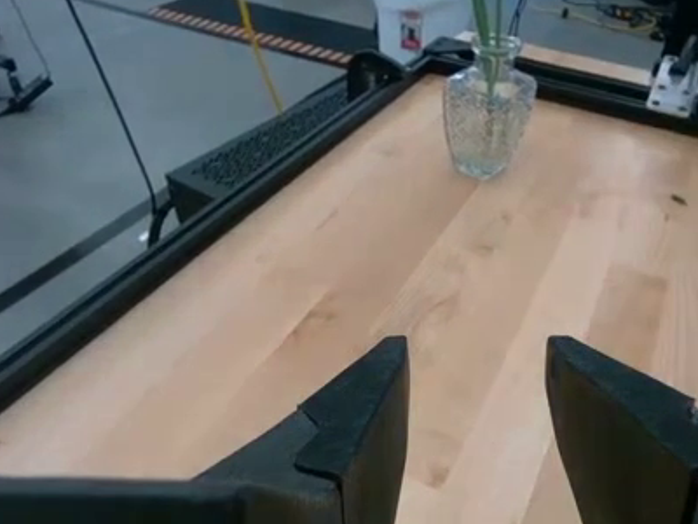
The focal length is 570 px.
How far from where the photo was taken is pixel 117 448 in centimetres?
34.3

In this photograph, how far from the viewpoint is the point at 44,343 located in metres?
0.385

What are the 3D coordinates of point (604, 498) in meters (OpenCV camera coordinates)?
(0.037, 0.034, 0.076)

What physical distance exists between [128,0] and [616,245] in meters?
4.212

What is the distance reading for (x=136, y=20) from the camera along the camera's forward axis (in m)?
3.657

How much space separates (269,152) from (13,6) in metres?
3.429

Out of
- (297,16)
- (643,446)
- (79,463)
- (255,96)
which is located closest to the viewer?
(643,446)

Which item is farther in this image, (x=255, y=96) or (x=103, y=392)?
(x=255, y=96)

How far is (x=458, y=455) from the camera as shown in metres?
0.326

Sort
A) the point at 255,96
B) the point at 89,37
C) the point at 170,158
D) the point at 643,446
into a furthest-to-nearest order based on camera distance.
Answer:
1. the point at 89,37
2. the point at 255,96
3. the point at 170,158
4. the point at 643,446

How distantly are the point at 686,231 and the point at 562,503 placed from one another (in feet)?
1.022

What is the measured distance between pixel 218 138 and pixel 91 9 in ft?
6.336

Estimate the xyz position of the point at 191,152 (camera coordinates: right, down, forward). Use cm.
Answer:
(-63.5, -44.5, 242.9)

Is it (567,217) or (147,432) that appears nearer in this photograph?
(147,432)

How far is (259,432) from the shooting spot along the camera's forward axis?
0.346 metres

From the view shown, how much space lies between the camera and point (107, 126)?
260.0 centimetres

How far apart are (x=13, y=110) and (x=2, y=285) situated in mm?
1229

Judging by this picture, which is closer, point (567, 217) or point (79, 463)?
point (79, 463)

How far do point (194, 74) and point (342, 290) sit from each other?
2905 mm

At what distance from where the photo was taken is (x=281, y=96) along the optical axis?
2.853 metres

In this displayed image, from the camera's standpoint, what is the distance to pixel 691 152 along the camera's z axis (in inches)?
23.28

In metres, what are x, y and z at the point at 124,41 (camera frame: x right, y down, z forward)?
(-1.250, -1.246, 3.403)

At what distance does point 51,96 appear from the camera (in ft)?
9.268
